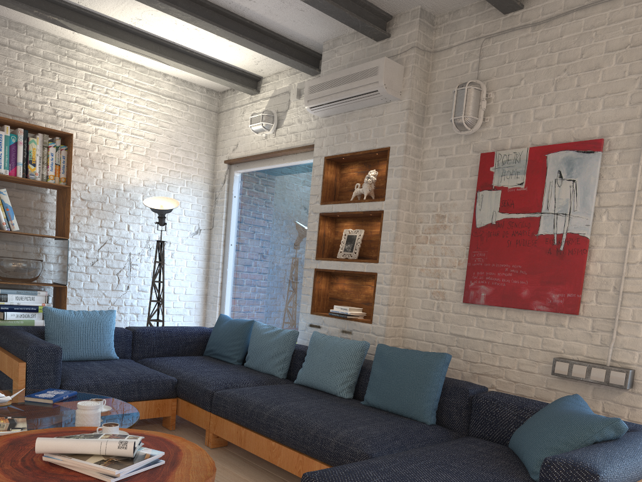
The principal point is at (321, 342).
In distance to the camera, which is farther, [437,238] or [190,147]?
[190,147]

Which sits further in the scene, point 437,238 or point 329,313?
point 329,313

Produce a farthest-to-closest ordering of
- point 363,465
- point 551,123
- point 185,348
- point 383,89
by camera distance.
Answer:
point 185,348
point 383,89
point 551,123
point 363,465

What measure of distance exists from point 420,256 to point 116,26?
3.03m

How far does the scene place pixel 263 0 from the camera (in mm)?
3764

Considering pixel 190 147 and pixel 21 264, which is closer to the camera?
pixel 21 264

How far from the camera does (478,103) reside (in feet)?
11.2

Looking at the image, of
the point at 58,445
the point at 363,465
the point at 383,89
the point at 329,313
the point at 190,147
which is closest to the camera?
the point at 58,445

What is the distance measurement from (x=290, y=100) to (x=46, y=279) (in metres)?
2.72

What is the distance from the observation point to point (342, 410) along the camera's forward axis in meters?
3.19

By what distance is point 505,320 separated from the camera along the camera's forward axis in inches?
134

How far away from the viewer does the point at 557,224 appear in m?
3.11

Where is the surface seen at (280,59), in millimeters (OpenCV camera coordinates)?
(-325, -2275, 4388)

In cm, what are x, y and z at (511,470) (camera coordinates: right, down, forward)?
(84, 56, 240)

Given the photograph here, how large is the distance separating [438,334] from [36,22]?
4.10 metres

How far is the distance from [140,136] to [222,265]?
1.46m

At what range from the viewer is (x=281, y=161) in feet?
16.6

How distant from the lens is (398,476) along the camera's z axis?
2201mm

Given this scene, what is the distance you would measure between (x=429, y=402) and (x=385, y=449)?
55 centimetres

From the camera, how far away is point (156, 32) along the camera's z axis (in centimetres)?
443

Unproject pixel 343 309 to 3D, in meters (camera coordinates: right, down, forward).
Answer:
(0.17, -0.26, 4.18)

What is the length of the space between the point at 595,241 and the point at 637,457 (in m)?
1.40

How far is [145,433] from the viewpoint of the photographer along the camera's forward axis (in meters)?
2.37
